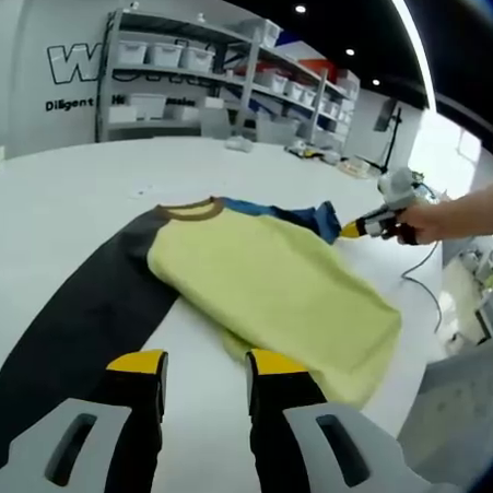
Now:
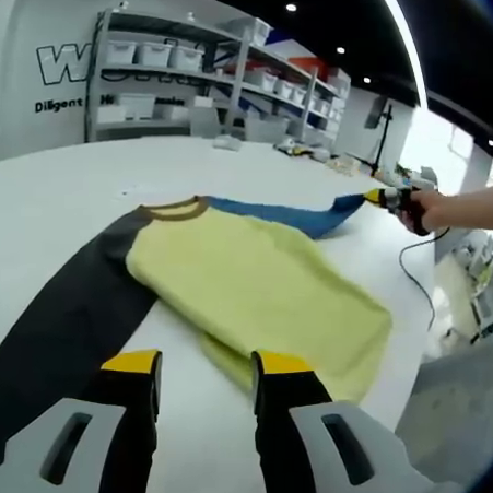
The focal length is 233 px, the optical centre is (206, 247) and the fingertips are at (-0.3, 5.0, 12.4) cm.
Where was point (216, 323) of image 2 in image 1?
[237, 320]
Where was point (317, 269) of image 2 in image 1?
[331, 270]
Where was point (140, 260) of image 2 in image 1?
[161, 259]
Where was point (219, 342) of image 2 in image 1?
[240, 339]
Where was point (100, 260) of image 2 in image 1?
[122, 258]
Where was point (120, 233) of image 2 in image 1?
[140, 232]
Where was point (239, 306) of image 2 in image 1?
[257, 305]
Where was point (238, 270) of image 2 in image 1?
[255, 270]
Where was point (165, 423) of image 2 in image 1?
[182, 421]
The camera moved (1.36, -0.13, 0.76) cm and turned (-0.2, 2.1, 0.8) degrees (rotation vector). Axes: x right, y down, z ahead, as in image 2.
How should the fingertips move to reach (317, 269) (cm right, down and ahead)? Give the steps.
Match in image 1: (331, 270)
Lens distortion: too large to triangulate
Depth ≈ 32.7 cm
Right of the camera ≈ 17.0 cm
Down from the camera ≈ 3.3 cm
From the fingertips = (right, down, depth) - fingertips = (17.0, 3.3, 32.7) - (-0.3, 5.0, 12.4) = (17.3, -1.7, 20.3) cm
Between the fingers? no
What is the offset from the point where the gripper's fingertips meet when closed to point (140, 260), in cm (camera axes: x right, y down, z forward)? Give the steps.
Match in image 1: (161, 259)
Lens distortion: too large to triangulate
Depth ≈ 26.6 cm
Right of the camera ≈ -7.8 cm
Down from the camera ≈ 1.5 cm
From the fingertips = (right, down, depth) - fingertips = (-7.8, 1.5, 26.6) - (-0.3, 5.0, 12.4) = (-7.5, -3.5, 14.2) cm
Between the fingers? no
